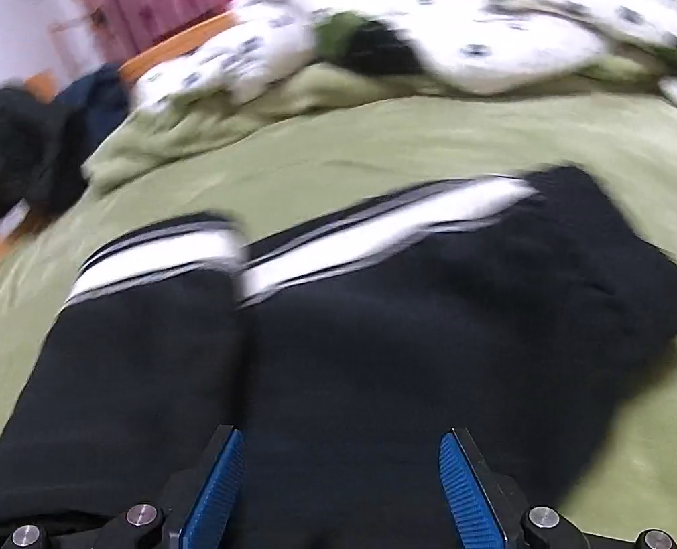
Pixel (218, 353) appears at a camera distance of 221 mm.
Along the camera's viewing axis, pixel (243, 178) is 547 mm out.
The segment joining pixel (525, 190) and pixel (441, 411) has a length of 152 mm.
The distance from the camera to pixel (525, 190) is 243 mm.
